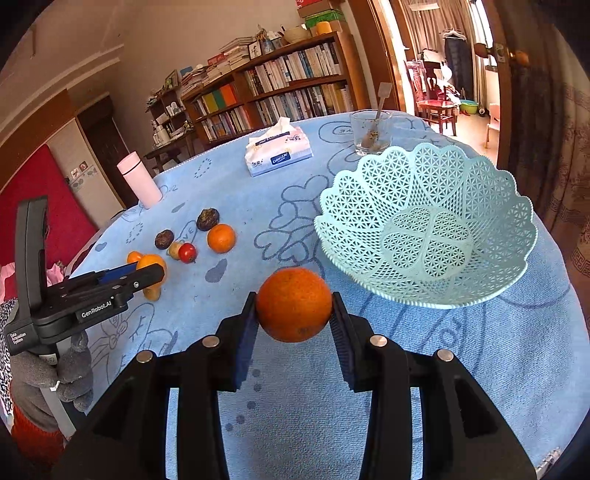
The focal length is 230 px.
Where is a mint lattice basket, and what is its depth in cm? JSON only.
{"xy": [427, 225], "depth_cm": 21.5}
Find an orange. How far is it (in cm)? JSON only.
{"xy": [294, 300], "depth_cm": 9.9}
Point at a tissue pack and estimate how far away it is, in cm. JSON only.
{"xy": [283, 145], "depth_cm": 40.2}
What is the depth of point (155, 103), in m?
2.112
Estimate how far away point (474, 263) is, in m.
0.162
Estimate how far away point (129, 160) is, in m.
0.439
